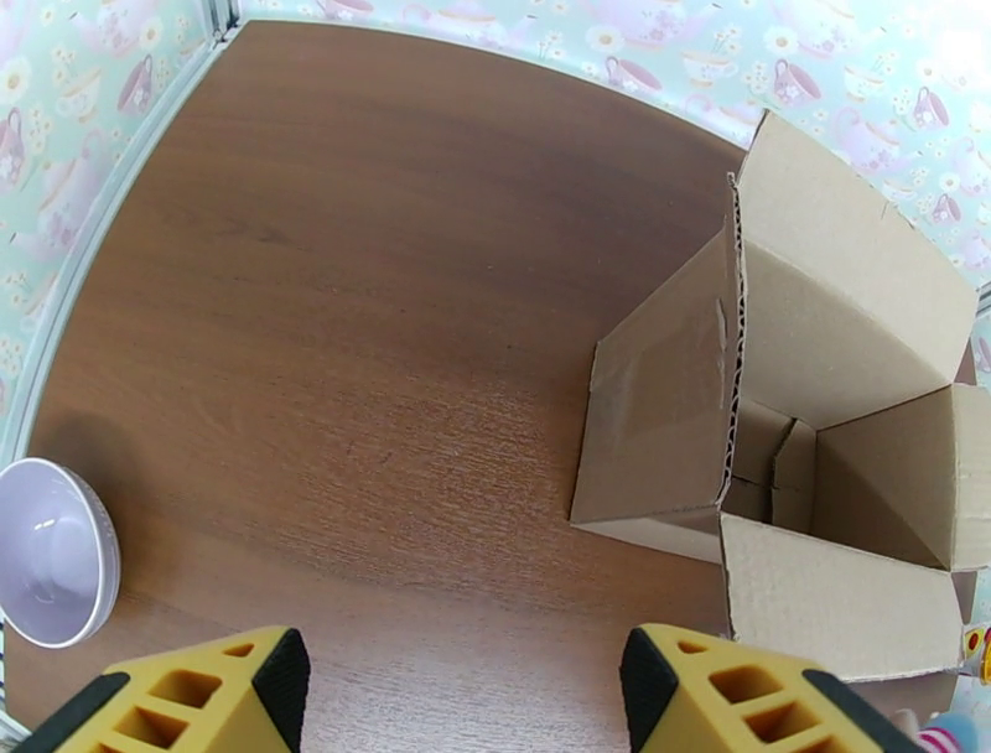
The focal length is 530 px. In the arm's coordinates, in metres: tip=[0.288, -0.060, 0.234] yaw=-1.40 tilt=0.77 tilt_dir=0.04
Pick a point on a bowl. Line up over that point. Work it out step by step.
Bowl: pixel (50, 552)
Where the gripper would land: (425, 572)
Error right in the image ~ -0.263 m
Error up in the image ~ -0.015 m, ignoring height (the point only appears above the landing spot because of the viewpoint)
Image right, in the arm's axes = (cos(yaw), sin(yaw)) = (cos(-1.40), sin(-1.40)) = (0.170, -0.985)
Image up, in the arm's axes = (-sin(yaw), cos(yaw)) = (0.985, 0.170)
Move = error right * image right + error up * image up = -0.263 * (0.170, -0.985) + (-0.015) * (0.985, 0.170) = (-0.059, 0.257) m
New position = tip + move = (0.288, -0.060) + (-0.059, 0.257) = (0.229, 0.197) m
Distance to move = sqrt((-0.059)**2 + 0.257**2) = 0.264 m
Already lined up (within 0.02 m)? 0.264 >= 0.02, so no
